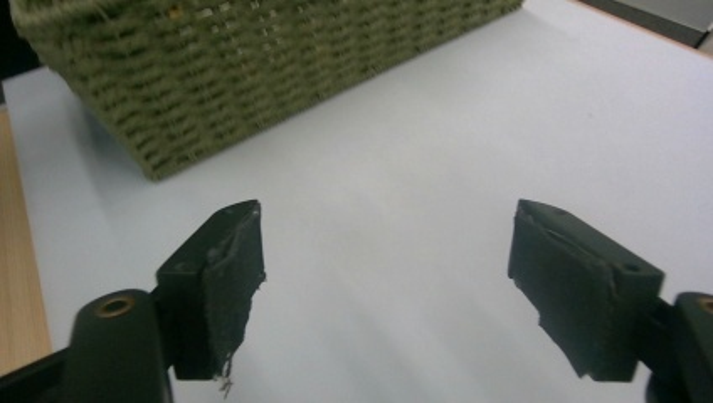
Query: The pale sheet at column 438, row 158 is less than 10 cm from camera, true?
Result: no
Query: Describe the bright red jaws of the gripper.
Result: The gripper's jaws are not bright red but black, with blocky shapes and rough, worn edges.
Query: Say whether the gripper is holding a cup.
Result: No, there is nothing between the gripper's jaws.
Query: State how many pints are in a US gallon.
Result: There are eight pints in a US gallon.
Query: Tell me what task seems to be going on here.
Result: The open gripper seems to be reaching over a white surface beside a container, perhaps to pick something up or put something down.
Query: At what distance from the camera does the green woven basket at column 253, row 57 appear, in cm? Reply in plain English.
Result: Roughly 23.5 cm from the viewpoint.
